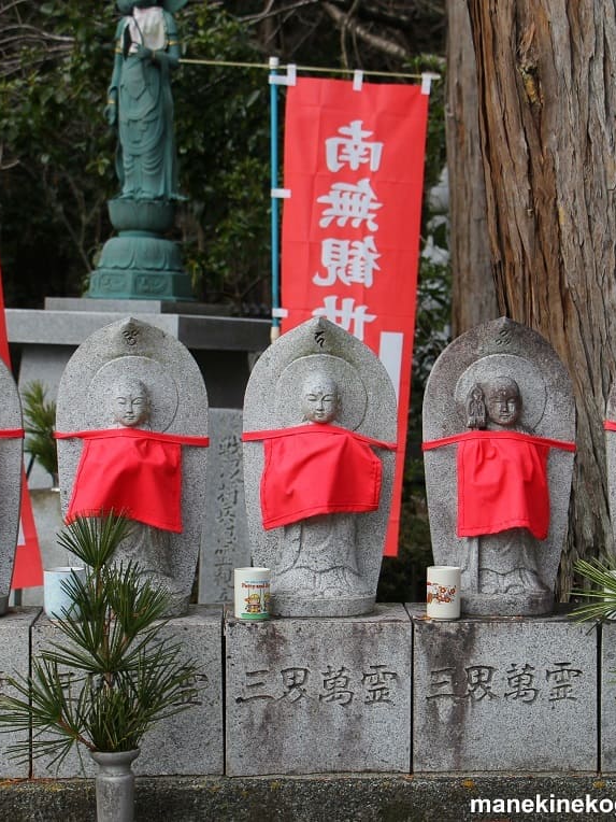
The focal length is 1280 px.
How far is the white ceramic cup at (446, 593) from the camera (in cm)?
403.5
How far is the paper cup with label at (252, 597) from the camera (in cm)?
400.0
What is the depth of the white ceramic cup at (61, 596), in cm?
395.5
